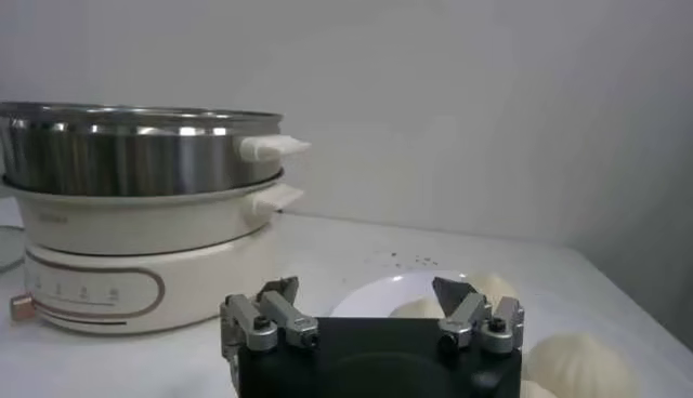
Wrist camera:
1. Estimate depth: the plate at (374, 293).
around 42.6 cm
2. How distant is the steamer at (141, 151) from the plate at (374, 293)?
around 28.6 cm
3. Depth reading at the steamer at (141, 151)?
around 29.2 cm
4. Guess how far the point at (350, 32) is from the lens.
around 67.4 cm
